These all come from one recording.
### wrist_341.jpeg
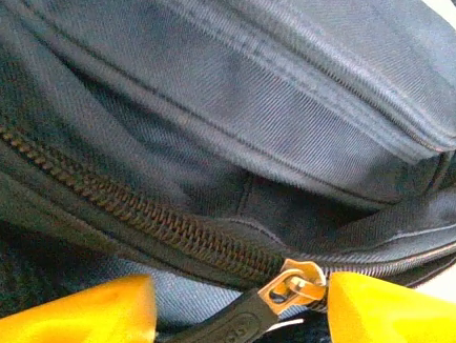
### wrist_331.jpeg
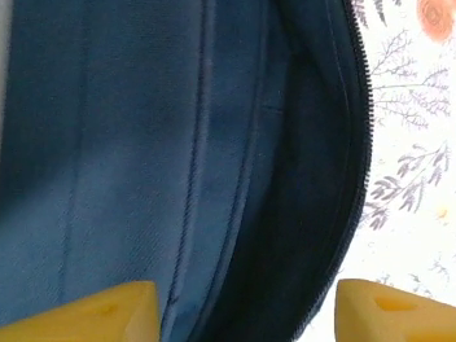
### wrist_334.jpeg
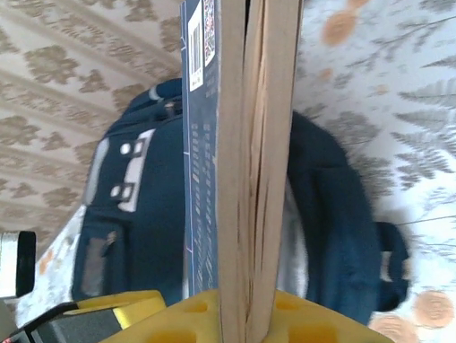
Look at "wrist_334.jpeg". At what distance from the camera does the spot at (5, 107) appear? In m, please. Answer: 0.538
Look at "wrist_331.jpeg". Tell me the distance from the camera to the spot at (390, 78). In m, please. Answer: 0.324
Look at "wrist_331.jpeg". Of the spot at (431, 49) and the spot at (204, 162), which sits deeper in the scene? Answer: spot at (431, 49)
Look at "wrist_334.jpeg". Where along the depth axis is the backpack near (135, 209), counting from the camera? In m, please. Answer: 0.416
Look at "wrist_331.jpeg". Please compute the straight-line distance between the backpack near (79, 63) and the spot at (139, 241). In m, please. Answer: 0.055
